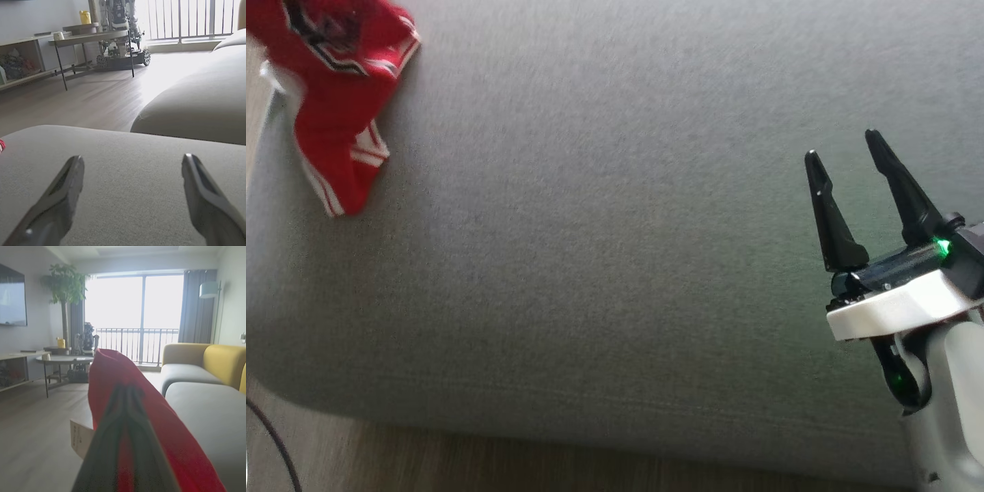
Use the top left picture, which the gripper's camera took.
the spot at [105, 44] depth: 3.24 meters.
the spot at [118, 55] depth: 3.13 meters.
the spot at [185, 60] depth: 3.14 meters.
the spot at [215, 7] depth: 3.53 meters.
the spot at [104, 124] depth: 1.53 meters.
